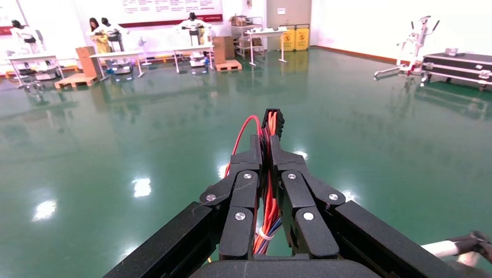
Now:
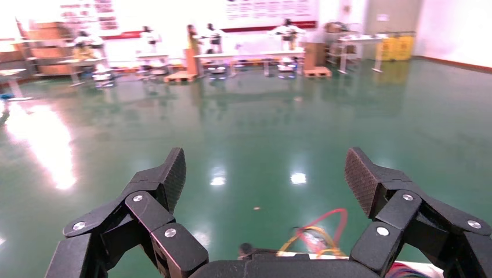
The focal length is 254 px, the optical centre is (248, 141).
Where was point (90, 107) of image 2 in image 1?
out of view
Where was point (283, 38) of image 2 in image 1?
[190, 33]
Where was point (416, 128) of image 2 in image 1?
[320, 111]
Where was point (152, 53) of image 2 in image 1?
[33, 54]
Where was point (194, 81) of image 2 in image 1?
[95, 84]
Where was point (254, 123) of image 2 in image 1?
[172, 124]
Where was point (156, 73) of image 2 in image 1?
[42, 78]
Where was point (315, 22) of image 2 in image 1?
[220, 16]
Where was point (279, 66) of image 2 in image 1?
[190, 61]
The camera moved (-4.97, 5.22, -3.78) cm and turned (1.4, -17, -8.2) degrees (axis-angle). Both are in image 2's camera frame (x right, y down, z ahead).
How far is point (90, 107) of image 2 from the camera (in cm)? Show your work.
In image 1: out of view, so can't triangulate
Depth by eye ≈ 484.9 cm
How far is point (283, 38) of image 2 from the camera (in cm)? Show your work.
In image 1: (190, 33)
Lens distortion: small
Without the rotation = (190, 33) rotated by (-1.4, 17, 8.2) degrees = (281, 40)
Parallax in x = 281 − 283 = -2 px, too small to triangulate
Depth by eye ≈ 771.7 cm
